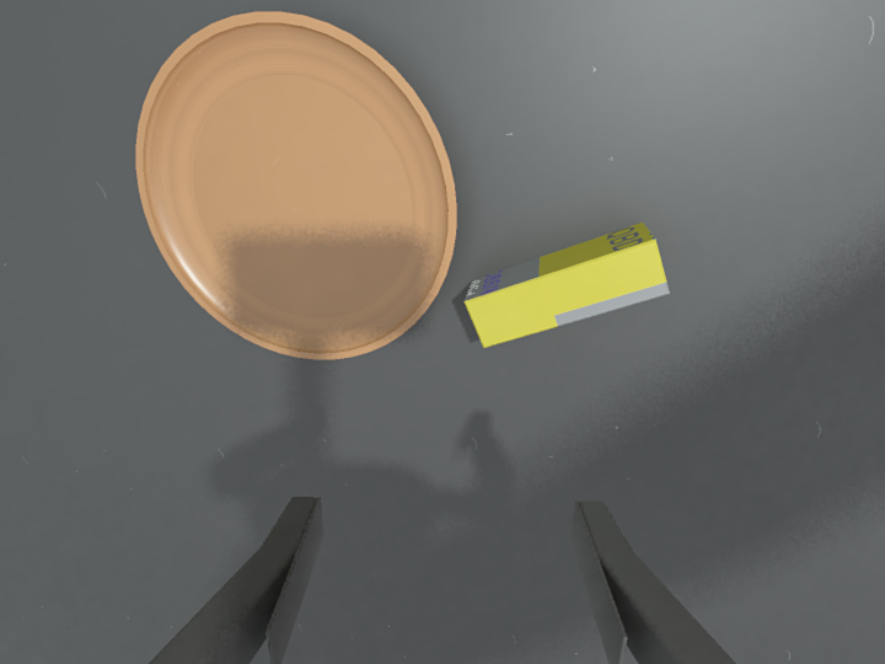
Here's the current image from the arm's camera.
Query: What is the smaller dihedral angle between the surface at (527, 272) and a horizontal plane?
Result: 90 deg
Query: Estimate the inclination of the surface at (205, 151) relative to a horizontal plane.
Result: 0 deg
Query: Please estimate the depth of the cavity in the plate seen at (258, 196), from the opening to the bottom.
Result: 0.9 cm
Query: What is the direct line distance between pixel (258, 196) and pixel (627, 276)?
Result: 17.1 cm
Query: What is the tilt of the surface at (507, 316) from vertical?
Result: 90 deg
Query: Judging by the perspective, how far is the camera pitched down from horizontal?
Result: 62 deg
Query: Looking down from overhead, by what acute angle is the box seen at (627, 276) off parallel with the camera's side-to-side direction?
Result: 23 deg
